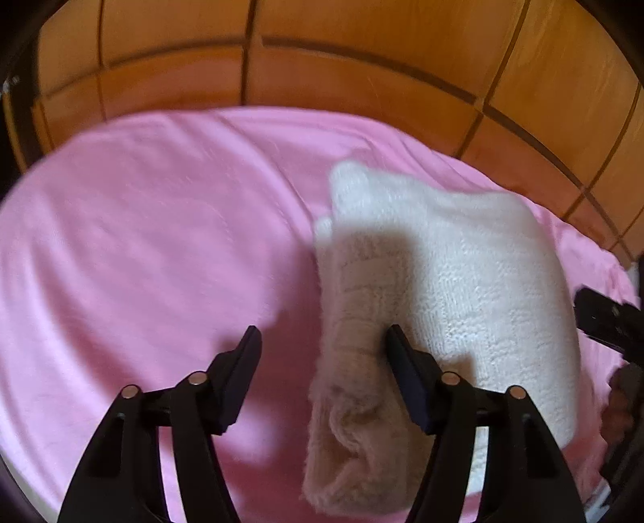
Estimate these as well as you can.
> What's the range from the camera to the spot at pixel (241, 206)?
0.196 meters
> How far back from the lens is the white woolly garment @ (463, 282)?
0.144 meters
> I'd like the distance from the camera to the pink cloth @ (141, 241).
0.160 meters
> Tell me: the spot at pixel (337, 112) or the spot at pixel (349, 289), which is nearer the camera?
the spot at pixel (349, 289)
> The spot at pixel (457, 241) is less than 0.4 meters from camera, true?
yes
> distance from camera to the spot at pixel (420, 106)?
0.296 meters
